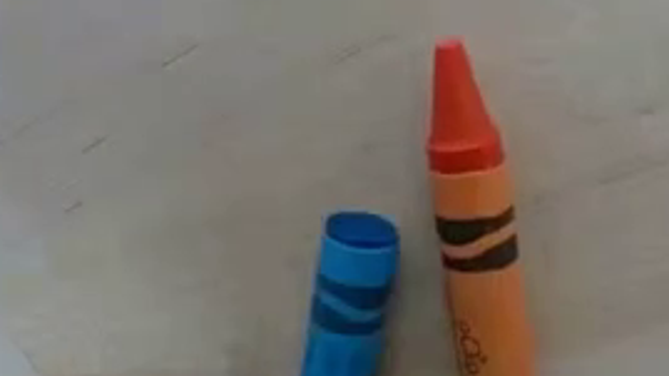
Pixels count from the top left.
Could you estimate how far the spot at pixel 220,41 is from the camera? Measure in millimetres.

89 millimetres.

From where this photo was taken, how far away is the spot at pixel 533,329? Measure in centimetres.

10.0 centimetres.

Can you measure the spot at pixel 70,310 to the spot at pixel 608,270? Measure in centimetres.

6.6 centimetres.

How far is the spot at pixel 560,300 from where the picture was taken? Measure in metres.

0.099 metres.

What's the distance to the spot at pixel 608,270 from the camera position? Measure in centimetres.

9.7 centimetres.

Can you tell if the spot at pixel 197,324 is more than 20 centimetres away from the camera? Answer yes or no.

No.

